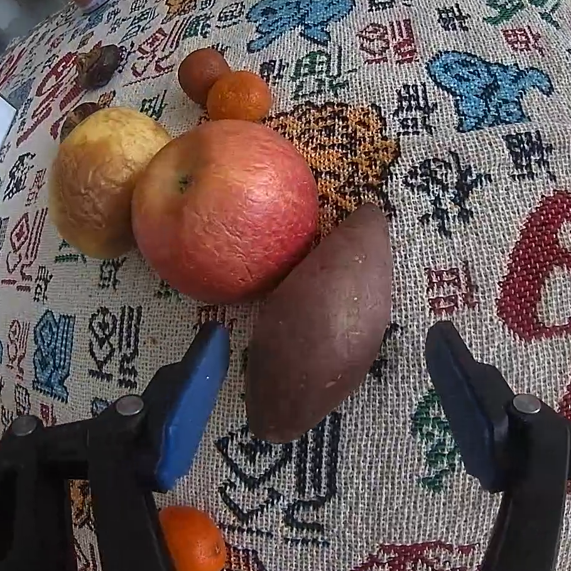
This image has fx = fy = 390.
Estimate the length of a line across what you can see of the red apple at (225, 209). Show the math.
Actual span: about 6.3 cm
Opposite edges: (160, 275), (291, 144)
Apparent span = sqrt((291 - 160)^2 + (275 - 144)^2) = 185 px
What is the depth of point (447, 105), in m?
0.165
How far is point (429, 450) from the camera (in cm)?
11.4
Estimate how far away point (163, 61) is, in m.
0.242
